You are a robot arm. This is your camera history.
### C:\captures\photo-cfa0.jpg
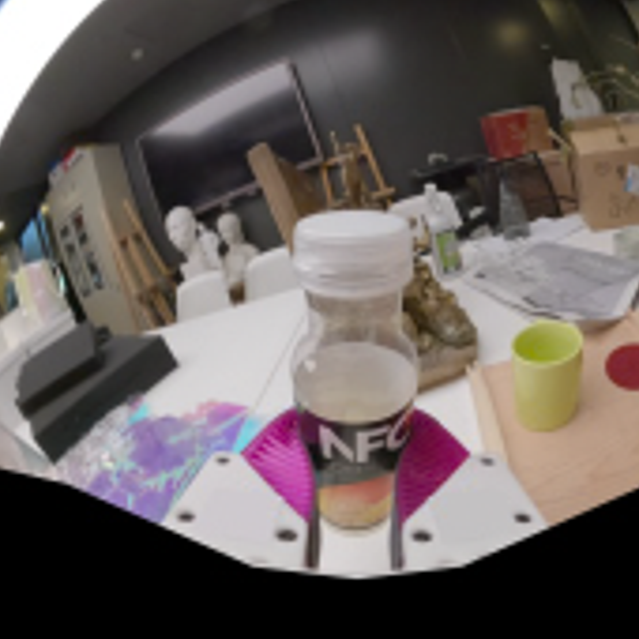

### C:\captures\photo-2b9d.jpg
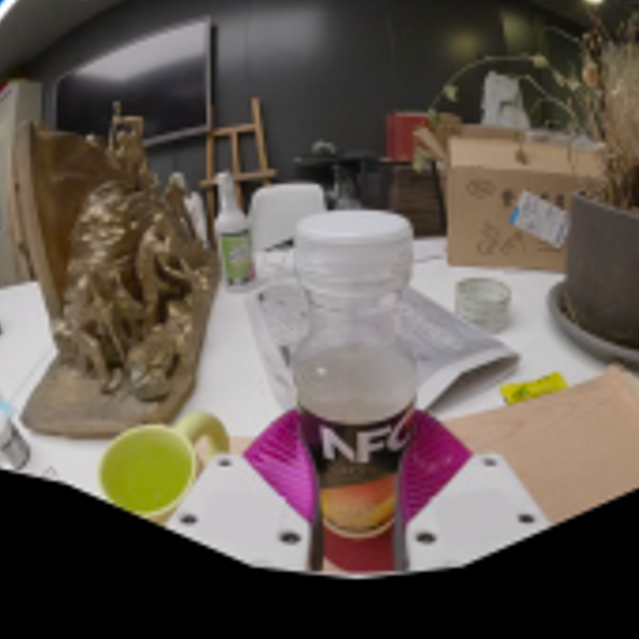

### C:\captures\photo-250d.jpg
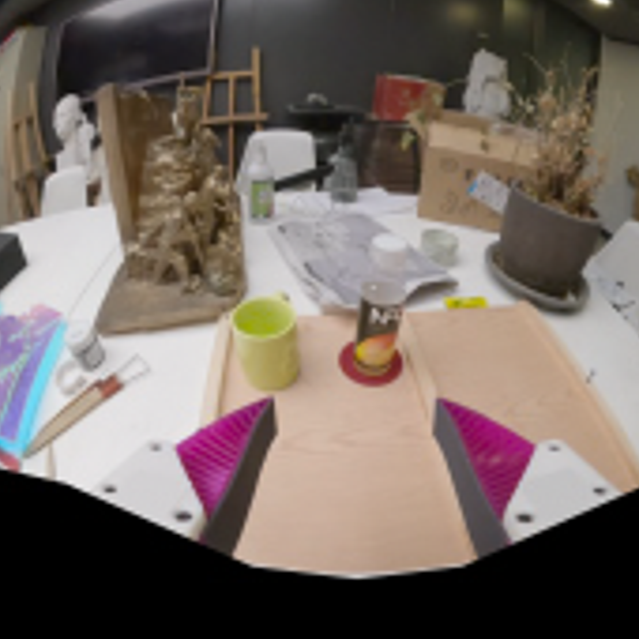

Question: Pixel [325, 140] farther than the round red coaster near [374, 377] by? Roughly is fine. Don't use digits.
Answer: one hundred thirty-six centimetres

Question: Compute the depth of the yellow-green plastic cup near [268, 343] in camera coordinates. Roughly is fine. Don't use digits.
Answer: thirty-six centimetres

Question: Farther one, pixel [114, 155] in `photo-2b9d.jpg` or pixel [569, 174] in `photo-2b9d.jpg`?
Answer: pixel [569, 174] in `photo-2b9d.jpg`

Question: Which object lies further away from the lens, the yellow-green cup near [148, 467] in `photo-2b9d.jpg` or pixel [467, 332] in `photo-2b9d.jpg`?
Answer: pixel [467, 332] in `photo-2b9d.jpg`

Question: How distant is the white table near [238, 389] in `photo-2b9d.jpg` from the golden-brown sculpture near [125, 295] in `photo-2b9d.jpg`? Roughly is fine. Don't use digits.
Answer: eighteen centimetres

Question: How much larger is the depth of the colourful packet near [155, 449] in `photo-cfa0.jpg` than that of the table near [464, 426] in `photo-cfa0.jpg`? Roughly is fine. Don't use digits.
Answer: twelve centimetres

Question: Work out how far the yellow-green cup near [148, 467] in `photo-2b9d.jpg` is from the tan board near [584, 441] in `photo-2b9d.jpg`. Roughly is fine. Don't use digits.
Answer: thirty-nine centimetres

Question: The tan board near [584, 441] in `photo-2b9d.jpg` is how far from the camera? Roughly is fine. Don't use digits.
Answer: twenty-three centimetres

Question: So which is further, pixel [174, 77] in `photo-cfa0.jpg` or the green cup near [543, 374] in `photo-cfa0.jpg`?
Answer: pixel [174, 77] in `photo-cfa0.jpg`

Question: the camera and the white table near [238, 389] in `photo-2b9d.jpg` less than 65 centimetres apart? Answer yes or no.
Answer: yes

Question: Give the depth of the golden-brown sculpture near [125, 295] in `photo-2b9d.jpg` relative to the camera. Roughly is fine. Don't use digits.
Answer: thirty-five centimetres

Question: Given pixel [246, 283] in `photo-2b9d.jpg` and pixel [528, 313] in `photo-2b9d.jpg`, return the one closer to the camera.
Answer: pixel [528, 313] in `photo-2b9d.jpg`

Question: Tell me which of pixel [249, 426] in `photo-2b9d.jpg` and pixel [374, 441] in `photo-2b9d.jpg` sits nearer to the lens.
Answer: pixel [374, 441] in `photo-2b9d.jpg`

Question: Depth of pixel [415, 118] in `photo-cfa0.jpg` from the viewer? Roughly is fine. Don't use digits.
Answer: one hundred ninety-five centimetres

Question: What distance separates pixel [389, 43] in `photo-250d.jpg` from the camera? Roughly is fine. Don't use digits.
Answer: one hundred seventy-one centimetres

